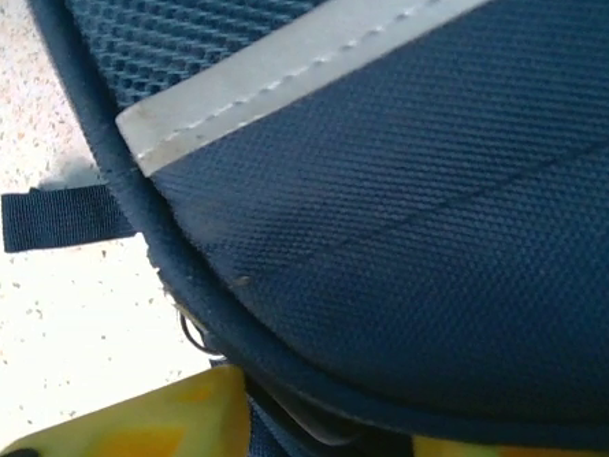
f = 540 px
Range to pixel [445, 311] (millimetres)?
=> approximately 68 millimetres
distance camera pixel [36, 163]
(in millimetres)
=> approximately 259 millimetres
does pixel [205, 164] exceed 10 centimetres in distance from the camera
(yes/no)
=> no
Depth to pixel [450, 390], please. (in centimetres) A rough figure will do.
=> approximately 7 centimetres
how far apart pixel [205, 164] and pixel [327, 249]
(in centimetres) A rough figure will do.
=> approximately 2 centimetres
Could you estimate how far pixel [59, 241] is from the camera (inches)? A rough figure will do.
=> approximately 9 inches
